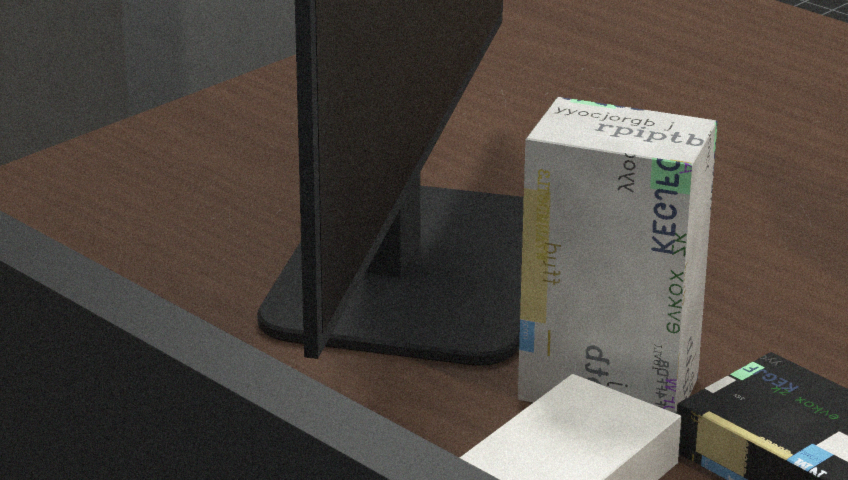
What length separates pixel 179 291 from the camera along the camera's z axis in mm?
1376

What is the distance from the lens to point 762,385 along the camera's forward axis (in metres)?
1.212

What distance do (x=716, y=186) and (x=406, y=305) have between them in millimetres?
295

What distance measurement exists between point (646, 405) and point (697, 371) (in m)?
0.094

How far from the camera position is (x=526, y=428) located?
3.844ft

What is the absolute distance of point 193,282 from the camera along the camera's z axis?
54.62 inches

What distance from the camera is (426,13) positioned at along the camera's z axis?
131.3cm

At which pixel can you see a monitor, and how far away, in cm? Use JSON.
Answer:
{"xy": [370, 177], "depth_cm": 121.5}

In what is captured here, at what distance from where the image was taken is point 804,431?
3.835 feet

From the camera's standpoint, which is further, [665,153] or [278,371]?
[665,153]

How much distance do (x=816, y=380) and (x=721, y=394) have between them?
0.195 feet

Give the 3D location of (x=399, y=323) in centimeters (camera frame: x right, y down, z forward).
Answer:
(-1.5, 5.3, 132.1)

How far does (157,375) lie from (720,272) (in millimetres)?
844

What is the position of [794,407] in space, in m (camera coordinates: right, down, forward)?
(0.211, 0.095, 1.191)

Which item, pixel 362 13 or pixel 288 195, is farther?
pixel 288 195

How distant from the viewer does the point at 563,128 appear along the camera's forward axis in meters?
1.190

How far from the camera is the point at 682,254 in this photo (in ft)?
3.860
